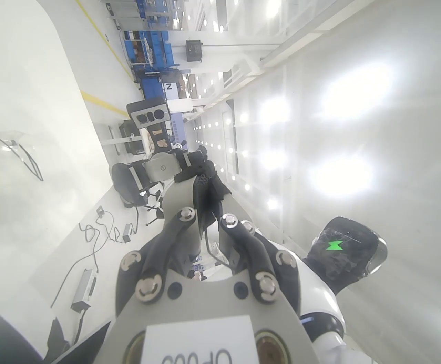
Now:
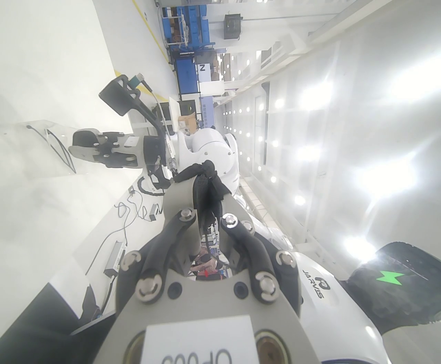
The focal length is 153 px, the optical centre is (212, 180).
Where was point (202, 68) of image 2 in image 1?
[168, 87]
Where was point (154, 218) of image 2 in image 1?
[128, 239]
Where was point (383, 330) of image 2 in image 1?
[336, 291]
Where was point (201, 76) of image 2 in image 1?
[168, 94]
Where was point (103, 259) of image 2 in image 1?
[70, 291]
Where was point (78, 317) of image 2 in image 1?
[42, 357]
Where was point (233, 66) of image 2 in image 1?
[198, 85]
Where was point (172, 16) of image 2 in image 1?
[134, 39]
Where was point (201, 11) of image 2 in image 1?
[163, 36]
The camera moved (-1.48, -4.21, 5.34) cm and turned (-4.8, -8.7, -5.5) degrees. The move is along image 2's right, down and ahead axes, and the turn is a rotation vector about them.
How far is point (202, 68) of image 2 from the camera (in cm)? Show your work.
Same point in image 1: (168, 87)
Lens distortion: small
Without the rotation = (168, 87) rotated by (4.8, 8.7, 5.5) degrees = (200, 69)
Parallax in x = 200 - 202 = -2 px, too small to triangulate
Depth by eye ≈ 577.1 cm
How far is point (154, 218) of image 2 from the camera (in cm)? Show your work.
Same point in image 1: (128, 239)
Lens distortion: small
Without the rotation = (128, 239) rotated by (4.8, 8.7, 5.5) degrees = (154, 215)
Parallax in y = 215 - 218 = -3 px, too small to triangulate
Depth by eye ≈ 254.2 cm
